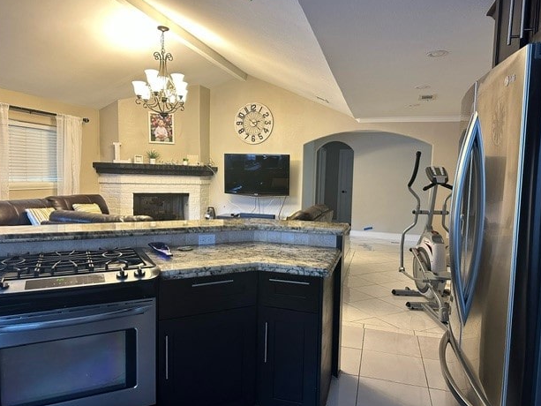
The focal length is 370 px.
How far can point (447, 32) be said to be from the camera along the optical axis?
2.53m

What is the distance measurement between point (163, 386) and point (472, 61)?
11.0 feet

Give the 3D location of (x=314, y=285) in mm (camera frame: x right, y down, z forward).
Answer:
(232, 433, 1942)

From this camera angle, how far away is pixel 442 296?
4.00 m

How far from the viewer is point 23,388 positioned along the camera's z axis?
1570mm

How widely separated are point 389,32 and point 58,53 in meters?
4.48

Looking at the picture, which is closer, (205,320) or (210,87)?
(205,320)

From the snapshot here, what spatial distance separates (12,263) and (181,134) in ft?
19.6

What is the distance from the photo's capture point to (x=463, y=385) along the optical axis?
1.32m

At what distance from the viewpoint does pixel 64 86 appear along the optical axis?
593cm

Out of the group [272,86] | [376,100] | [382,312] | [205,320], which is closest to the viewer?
[205,320]

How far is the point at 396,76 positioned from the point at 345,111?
2811mm

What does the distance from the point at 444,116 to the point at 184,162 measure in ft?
16.0

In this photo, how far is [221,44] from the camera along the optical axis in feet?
17.4

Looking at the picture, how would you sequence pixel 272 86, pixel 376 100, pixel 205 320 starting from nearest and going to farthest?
pixel 205 320
pixel 376 100
pixel 272 86

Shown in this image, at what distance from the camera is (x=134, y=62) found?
5776 millimetres

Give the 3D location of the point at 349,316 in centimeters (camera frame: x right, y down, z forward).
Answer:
(80, 114, 373)

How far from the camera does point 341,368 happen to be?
107 inches

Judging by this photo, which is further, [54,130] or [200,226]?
[54,130]

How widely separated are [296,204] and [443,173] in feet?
12.7

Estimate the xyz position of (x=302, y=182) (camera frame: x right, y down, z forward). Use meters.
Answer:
(0.64, -0.42, 7.42)

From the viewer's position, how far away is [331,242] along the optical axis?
2.47 m

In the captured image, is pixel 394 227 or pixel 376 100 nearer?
pixel 376 100
